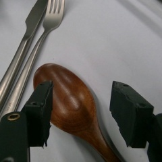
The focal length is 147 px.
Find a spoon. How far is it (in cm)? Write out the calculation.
Location: (73, 104)
Edges: (56, 126), (95, 105)
Apparent span = sqrt((95 - 56)**2 + (126 - 105)**2) = 44 px
Physical span ~ 3.1 cm
Depth = focal length * physical span / apparent span = 147 * 3.1 / 44 = 10.4 cm
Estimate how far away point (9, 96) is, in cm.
14.3
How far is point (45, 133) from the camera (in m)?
0.074
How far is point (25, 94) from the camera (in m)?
0.141
